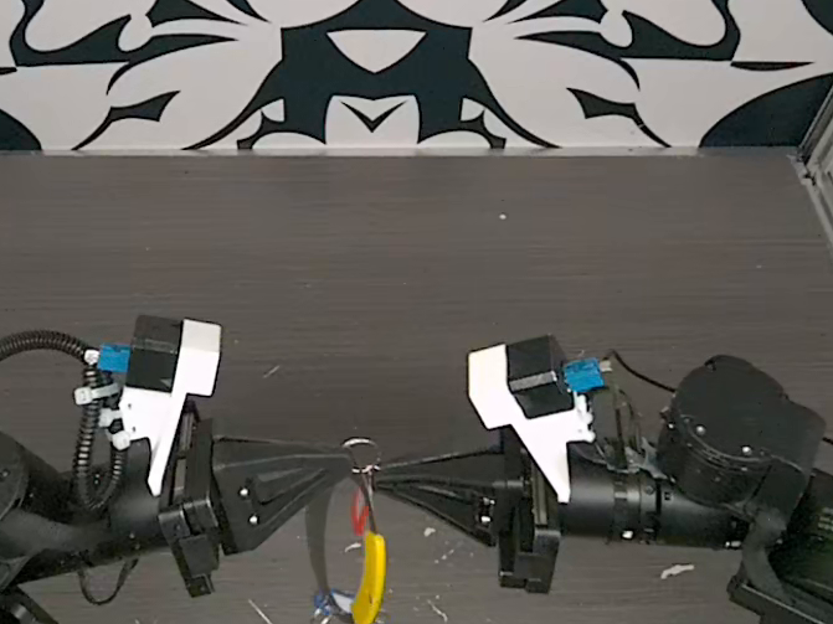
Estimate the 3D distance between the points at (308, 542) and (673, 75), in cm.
83.0
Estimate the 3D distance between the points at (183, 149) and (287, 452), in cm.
80.0
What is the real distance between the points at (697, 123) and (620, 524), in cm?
86.4
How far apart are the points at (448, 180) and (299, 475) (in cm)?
74.3
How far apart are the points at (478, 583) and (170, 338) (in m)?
0.525
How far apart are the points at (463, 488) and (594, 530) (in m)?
0.074
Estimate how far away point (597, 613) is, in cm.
86.5
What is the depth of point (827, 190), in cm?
126.6
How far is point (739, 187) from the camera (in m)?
1.228
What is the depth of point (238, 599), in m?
0.871
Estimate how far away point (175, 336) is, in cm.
48.9
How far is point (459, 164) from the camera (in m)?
1.250
